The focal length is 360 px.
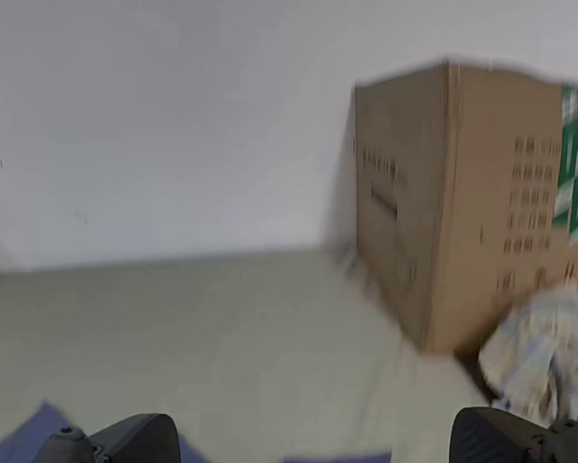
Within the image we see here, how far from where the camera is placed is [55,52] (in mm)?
908

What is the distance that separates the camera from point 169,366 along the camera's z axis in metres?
0.606

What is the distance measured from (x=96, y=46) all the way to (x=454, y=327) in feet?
3.967

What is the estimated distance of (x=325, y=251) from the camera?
1095mm

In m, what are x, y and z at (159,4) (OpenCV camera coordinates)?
(-0.396, -0.674, 0.896)

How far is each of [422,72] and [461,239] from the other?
10.68 inches

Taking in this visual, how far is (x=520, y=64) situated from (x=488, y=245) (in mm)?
910

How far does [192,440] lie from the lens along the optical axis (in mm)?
444

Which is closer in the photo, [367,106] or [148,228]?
[367,106]

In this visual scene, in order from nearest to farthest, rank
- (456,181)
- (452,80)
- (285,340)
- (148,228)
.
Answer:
1. (452,80)
2. (456,181)
3. (285,340)
4. (148,228)

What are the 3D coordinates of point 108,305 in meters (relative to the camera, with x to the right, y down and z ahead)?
(-0.468, 0.183, 0.840)

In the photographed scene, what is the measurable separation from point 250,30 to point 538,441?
110.1 centimetres

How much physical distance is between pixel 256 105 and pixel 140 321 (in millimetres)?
671

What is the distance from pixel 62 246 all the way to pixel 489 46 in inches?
63.07

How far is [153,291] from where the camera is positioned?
0.905m

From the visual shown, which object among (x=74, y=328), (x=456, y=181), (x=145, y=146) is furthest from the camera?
(x=145, y=146)

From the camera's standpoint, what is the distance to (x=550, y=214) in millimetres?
502

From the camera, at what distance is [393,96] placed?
0.668 meters

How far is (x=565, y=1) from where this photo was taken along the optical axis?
2.939ft

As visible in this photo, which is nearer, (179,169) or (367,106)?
(367,106)

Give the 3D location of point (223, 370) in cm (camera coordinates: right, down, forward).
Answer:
(-12.0, 24.3, 59.6)

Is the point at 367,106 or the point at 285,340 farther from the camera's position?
the point at 367,106

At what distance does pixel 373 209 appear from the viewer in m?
0.888
